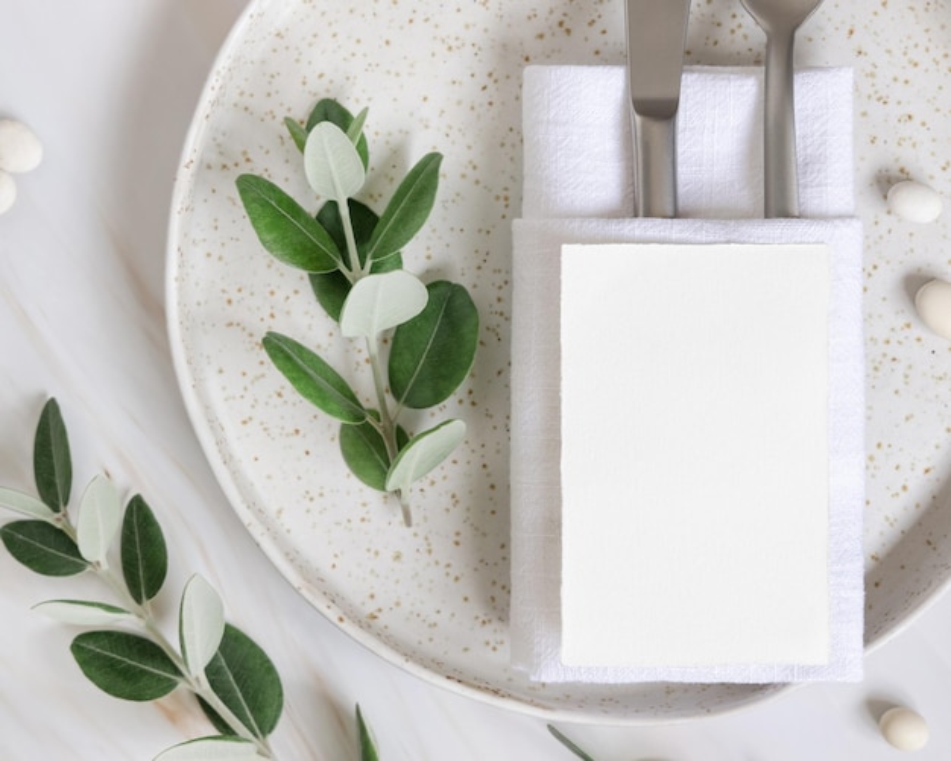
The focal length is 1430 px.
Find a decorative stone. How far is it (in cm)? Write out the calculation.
Location: (915, 201)
Edge pixels: (889, 193), (941, 210)
Apparent size = √((941 − 889)² + (210 − 193)²) = 55 px
Physical size ≈ 1.7 cm
Depth = focal length × physical size / apparent size = 1430 × 1.7 / 55 = 44.2 cm
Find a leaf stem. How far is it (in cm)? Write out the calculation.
Location: (386, 421)
Edge pixels: (369, 339), (407, 524)
Apparent size = √((407 − 369)² + (524 − 339)²) = 189 px
Physical size ≈ 5.9 cm
Depth = focal length × physical size / apparent size = 1430 × 5.9 / 189 = 44.6 cm
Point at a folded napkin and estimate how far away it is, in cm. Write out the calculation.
Location: (720, 213)
Edge pixels: (670, 678), (688, 72)
Apparent size = √((688 − 670)² + (678 − 72)²) = 606 px
Physical size ≈ 18.2 cm
Depth = focal length × physical size / apparent size = 1430 × 18.2 / 606 = 42.9 cm
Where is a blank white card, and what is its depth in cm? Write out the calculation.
Location: (695, 453)
Edge pixels: (695, 246), (695, 663)
Apparent size = 663 − 246 = 417 px
Physical size ≈ 12.1 cm
Depth = focal length × physical size / apparent size = 1430 × 12.1 / 417 = 41.5 cm
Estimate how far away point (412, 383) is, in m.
0.44
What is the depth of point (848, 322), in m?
0.42
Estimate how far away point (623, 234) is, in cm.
41.9
